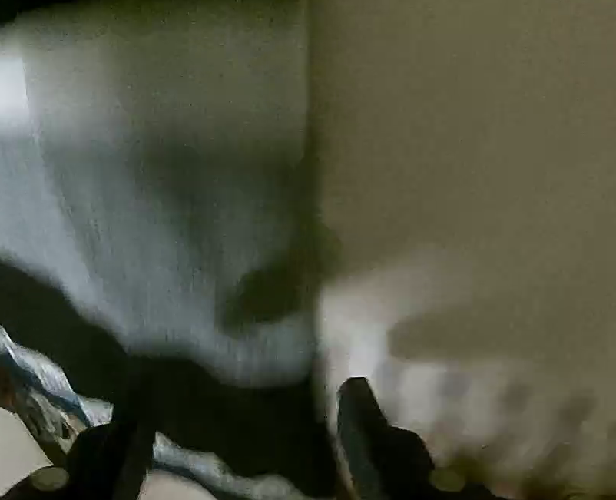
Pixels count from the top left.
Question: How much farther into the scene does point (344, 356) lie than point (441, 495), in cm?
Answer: 8.7

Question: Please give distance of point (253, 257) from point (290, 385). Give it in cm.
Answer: 5.6

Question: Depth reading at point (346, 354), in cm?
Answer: 15.9

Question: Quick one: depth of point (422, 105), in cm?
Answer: 10.9

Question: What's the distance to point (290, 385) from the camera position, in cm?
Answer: 17.6

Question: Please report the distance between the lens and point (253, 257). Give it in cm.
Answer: 15.4

